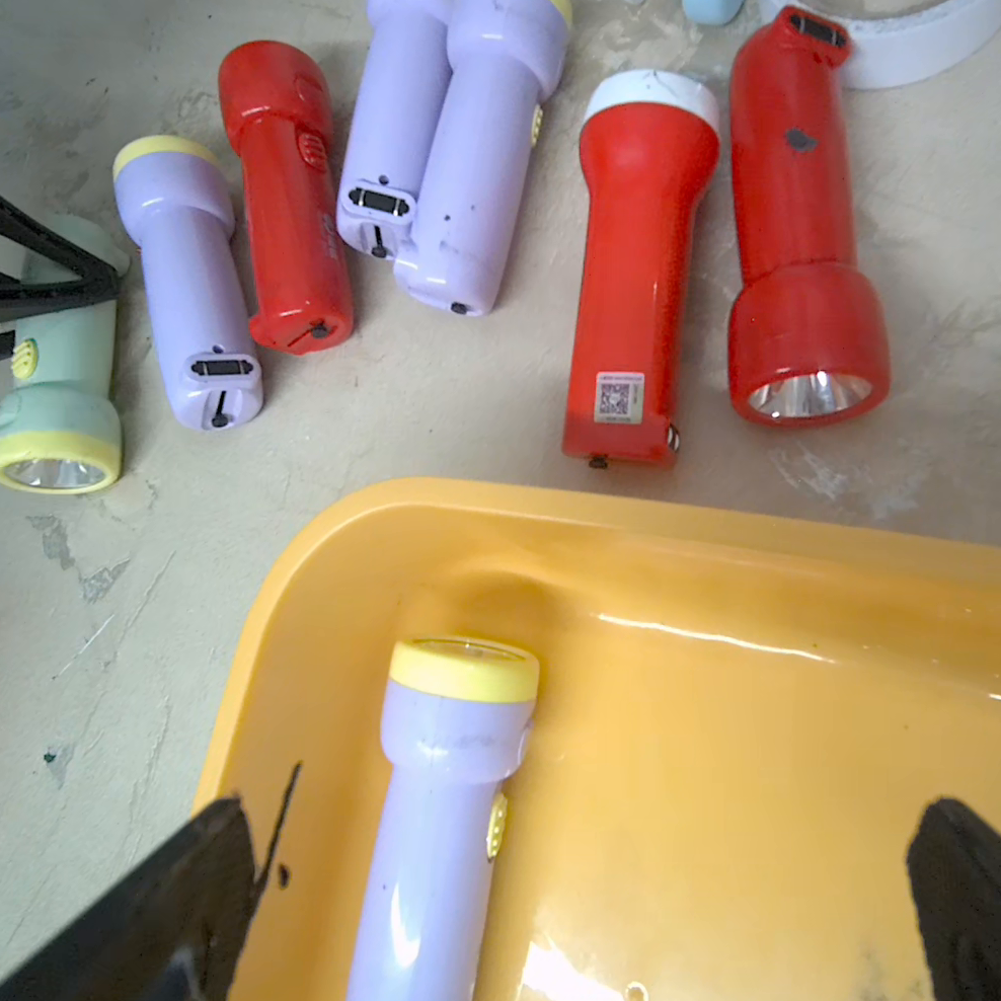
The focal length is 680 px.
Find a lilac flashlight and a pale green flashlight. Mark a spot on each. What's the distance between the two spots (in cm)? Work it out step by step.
Lilac flashlight: at (512, 4), depth ≈ 25.0 cm
Pale green flashlight: at (60, 431), depth ≈ 29.9 cm
Difference in the image plane ≈ 24.9 cm
Depth difference = 29.9 - 25.0 = 4.9 cm
Straight-line distance = sqrt(difference in the image plane^2 + depth difference^2) = sqrt(24.9^2 + 4.9^2) = 25.4 cm
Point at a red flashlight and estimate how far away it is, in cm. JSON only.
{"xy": [810, 329], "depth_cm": 18.9}
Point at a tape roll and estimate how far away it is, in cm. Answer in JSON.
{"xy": [911, 47], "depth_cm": 22.4}
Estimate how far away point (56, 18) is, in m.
0.428
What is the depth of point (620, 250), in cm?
22.4
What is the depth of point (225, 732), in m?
0.185
